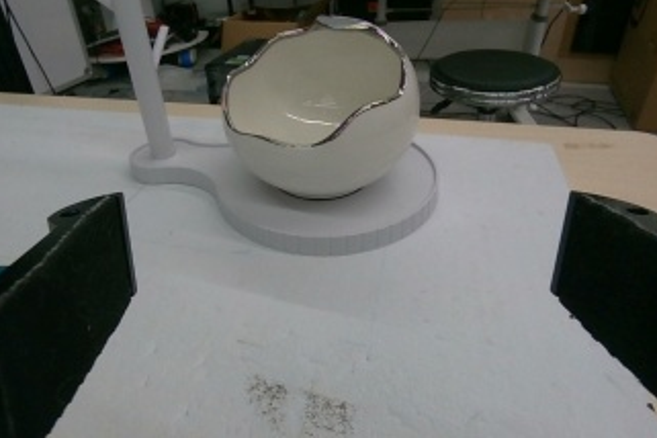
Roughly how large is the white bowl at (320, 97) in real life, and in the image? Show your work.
Actual span ≈ 12.5 cm
Opposite edges: (245, 162), (405, 56)
Apparent span = √((405 − 245)² + (162 − 56)²) = 192 px
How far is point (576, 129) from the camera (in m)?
0.433
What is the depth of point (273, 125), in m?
0.355
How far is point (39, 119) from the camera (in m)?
0.509
